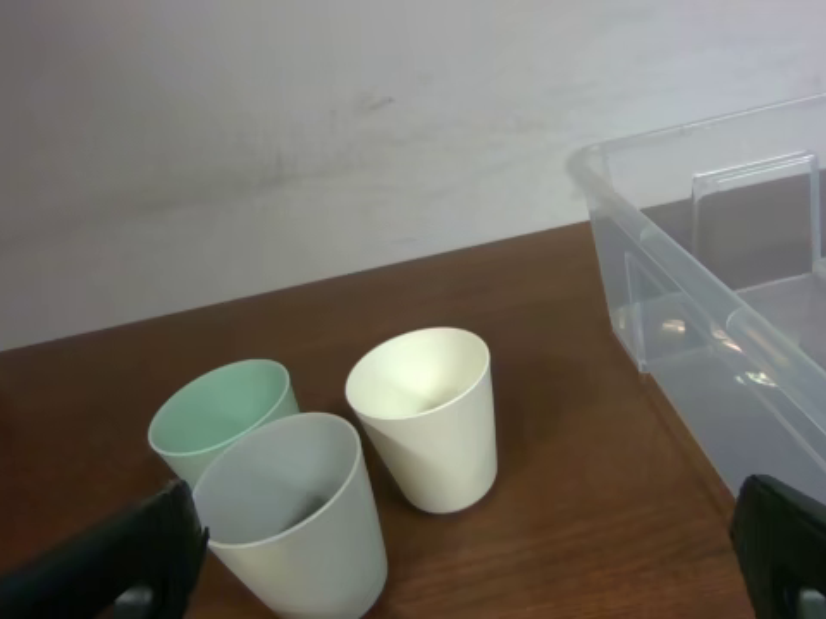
Query: how far do the fingers have to go forward to get to the container near (806, 224)
A) 2400 mm
B) 638 mm
C) 1238 mm
D) 329 mm
Result: D
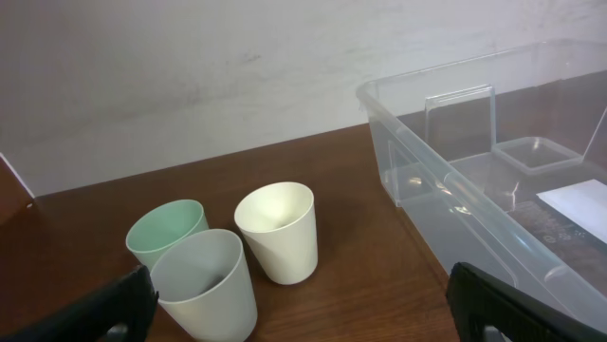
Query: how far do the fingers have to go forward to get to the container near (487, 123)
A) 329 mm
B) 209 mm
C) 517 mm
Result: A
